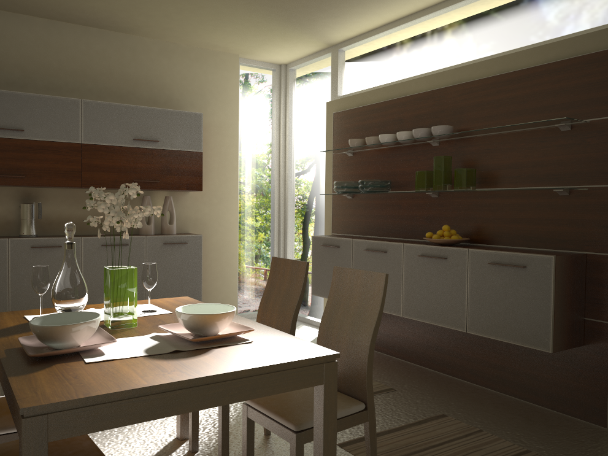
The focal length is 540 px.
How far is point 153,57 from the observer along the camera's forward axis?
5.51 m

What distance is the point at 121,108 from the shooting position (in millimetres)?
5019

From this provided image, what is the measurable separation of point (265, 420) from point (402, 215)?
9.08 feet

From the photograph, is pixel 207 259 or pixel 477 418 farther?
pixel 207 259

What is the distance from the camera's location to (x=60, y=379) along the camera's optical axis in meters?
1.58

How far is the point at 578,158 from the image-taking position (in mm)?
3376

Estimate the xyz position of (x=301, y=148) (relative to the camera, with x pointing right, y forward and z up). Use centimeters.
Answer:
(-3, 623, 91)

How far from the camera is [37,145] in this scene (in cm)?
464

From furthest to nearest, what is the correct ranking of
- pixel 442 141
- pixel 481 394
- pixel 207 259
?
pixel 207 259 > pixel 442 141 > pixel 481 394

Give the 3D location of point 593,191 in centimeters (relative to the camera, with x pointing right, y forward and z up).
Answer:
(175, 330, 22)

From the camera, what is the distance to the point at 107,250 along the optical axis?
5.00 metres

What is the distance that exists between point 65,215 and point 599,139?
443 cm

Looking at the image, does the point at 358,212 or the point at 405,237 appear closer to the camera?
the point at 405,237

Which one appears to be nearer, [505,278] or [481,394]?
[505,278]

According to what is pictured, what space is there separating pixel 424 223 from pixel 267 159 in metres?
2.55

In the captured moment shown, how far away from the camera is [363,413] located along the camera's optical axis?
2.30 meters

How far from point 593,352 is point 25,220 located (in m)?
4.48

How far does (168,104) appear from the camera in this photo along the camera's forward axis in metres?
5.62

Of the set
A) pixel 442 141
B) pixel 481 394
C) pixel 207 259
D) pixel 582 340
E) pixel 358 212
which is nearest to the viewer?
pixel 582 340

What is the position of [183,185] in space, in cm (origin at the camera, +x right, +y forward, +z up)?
(-120, 538, 43)

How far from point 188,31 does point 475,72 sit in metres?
2.79

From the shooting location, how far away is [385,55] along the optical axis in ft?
16.6

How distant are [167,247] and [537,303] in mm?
3431
